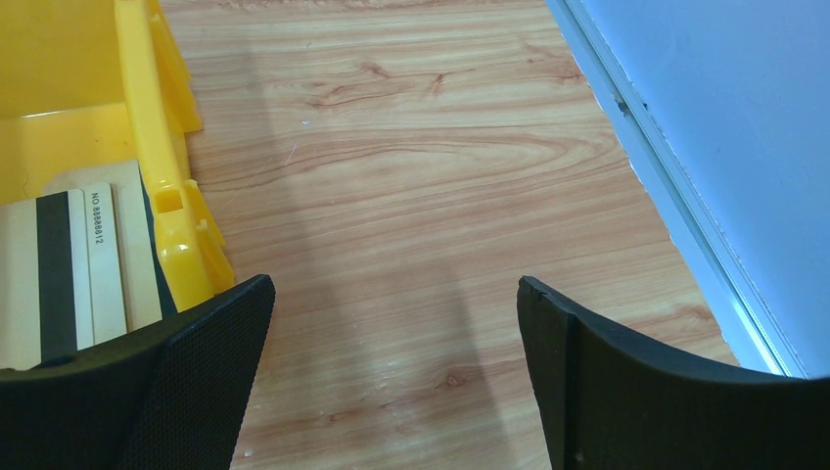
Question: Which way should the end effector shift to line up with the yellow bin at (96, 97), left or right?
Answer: Going by the photo, left.

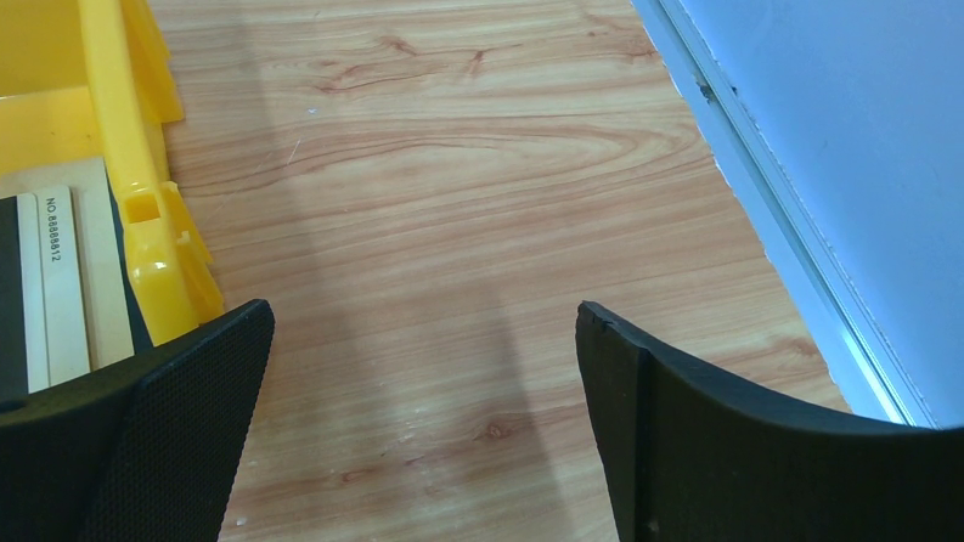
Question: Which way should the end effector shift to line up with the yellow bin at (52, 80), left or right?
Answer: Going by the photo, left.

